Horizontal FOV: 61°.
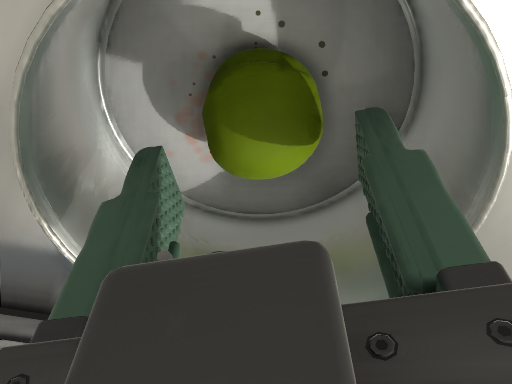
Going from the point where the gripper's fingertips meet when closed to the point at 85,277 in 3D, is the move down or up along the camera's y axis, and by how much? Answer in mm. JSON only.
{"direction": "down", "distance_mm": 32}

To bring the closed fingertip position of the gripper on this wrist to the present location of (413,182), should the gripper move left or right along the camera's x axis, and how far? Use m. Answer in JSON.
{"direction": "right", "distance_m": 0.037}

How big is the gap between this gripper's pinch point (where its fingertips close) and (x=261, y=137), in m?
0.010

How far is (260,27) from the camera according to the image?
17.9cm

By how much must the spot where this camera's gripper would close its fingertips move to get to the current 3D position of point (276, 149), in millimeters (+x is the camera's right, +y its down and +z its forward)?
(5, -5, 8)

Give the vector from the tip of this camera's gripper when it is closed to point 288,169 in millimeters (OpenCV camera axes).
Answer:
(11, 2, 21)

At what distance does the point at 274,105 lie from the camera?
16.0 cm

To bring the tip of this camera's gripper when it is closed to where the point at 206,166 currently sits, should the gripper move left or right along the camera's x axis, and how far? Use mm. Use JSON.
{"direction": "left", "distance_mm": 28}

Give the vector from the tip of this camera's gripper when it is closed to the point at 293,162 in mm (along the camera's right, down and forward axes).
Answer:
(13, 0, 17)

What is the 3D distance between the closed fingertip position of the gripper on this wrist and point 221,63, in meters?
0.057

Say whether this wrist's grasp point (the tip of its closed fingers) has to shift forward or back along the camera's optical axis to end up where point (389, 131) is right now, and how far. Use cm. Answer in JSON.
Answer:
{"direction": "back", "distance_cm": 2.8}

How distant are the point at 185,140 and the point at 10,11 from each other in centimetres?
8.9

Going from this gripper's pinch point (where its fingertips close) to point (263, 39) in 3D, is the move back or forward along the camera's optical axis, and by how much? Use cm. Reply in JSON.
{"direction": "forward", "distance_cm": 2.4}

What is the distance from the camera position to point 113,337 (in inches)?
1.95

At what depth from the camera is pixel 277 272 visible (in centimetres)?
5.2

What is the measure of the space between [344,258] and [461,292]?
13.3 centimetres

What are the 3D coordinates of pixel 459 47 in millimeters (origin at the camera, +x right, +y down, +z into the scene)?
(64, -45, 135)

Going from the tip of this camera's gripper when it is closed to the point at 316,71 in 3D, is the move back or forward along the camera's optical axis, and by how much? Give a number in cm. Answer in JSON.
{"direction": "forward", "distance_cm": 3.2}

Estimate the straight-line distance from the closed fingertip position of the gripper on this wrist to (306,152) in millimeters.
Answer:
24

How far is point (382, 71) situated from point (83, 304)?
0.154 meters
